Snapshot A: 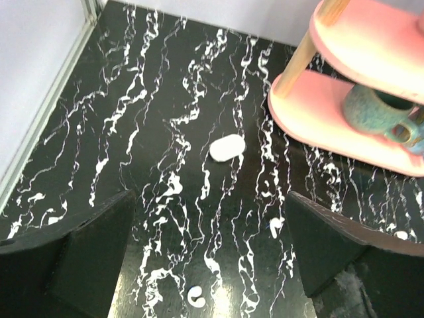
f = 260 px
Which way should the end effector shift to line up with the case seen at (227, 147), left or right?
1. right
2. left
1
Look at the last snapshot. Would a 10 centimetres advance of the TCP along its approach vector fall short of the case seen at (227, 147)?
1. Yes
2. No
1
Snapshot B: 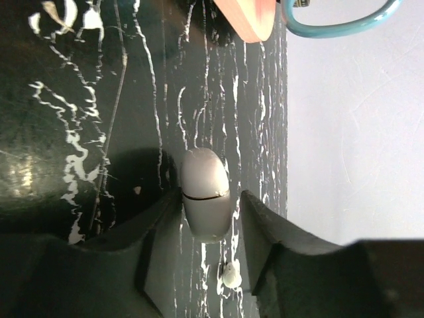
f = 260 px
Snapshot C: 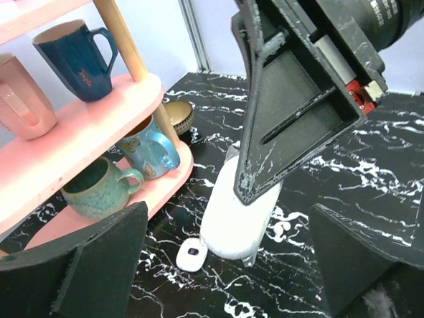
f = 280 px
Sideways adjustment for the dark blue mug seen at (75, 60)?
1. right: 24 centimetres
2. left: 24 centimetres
2
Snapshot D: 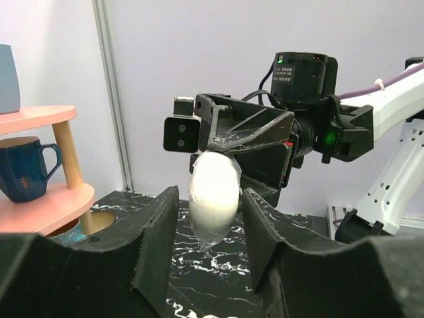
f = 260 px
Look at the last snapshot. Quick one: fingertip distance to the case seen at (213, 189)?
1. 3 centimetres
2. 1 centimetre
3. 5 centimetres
1
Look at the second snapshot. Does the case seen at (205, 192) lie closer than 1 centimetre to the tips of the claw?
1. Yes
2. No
2
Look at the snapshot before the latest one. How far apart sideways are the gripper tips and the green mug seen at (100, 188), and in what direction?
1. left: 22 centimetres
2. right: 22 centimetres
1
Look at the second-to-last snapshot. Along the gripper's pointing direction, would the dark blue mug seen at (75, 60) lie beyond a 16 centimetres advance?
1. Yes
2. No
1
